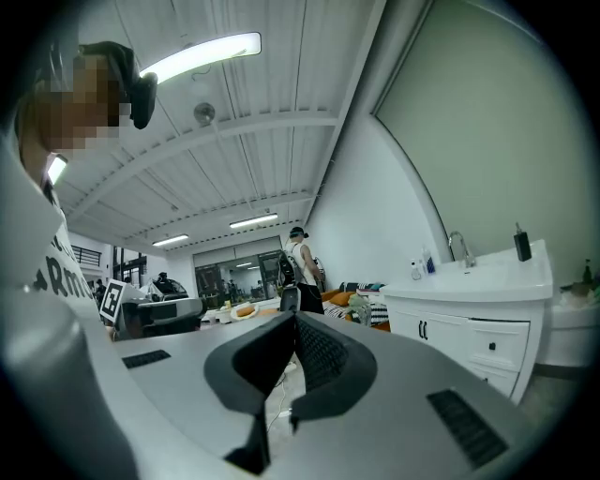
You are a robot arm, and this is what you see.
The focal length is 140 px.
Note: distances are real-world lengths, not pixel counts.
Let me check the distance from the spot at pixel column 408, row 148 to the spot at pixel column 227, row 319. 504 cm
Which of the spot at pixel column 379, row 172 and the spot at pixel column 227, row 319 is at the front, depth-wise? the spot at pixel column 379, row 172
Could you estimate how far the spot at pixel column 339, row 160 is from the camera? 205 cm
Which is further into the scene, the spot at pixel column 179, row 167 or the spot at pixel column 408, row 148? the spot at pixel column 179, row 167
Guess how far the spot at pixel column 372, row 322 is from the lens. 116 cm
